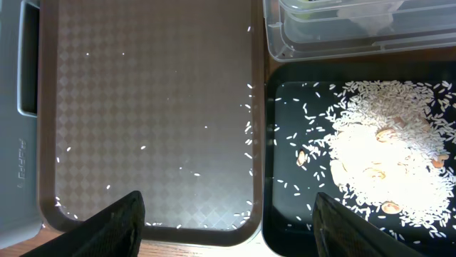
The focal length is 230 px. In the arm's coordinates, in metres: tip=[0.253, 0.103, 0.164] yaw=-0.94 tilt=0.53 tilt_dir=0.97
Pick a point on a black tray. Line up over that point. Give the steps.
Black tray: at (288, 235)
Going straight down, the gripper lands at: (255, 168)
Gap right in the picture ≈ 0.036 m
Gap up in the picture ≈ -0.071 m
Picture right, in the arm's axes = (cos(yaw), sin(yaw)) = (cos(-0.94), sin(-0.94)) = (0.590, -0.808)
Picture up, in the arm's axes = (-sin(yaw), cos(yaw)) = (0.808, 0.590)
Move = gap right × picture right + gap up × picture up = 0.036 × (0.590, -0.808) + (-0.071) × (0.808, 0.590) = (-0.036, -0.071) m
New position = tip + move = (0.253, 0.103) + (-0.036, -0.071) = (0.217, 0.032) m
Distance to move = √((-0.036)² + (-0.071)²) = 0.080 m
Lined up before moving (within 0.02 m)? 0.080 ≥ 0.02, so no
